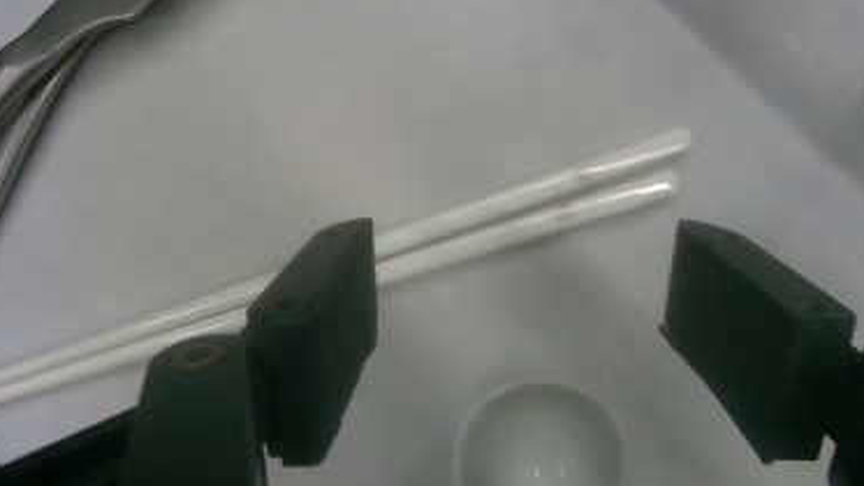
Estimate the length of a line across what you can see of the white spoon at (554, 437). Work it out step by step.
Physical span ~ 4.5 cm
Opposite edges: (459, 437), (621, 437)
Span in the image = 621 - 459 = 162 px
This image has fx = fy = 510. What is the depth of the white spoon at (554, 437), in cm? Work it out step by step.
Depth = focal length * physical span / span in the image = 510 * 4.5 / 162 = 14.2 cm
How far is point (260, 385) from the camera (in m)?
0.067
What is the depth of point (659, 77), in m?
0.148
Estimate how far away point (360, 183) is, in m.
0.148
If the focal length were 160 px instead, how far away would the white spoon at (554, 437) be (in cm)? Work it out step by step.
Depth = focal length * physical span / span in the image = 160 * 4.5 / 162 = 4.4 cm
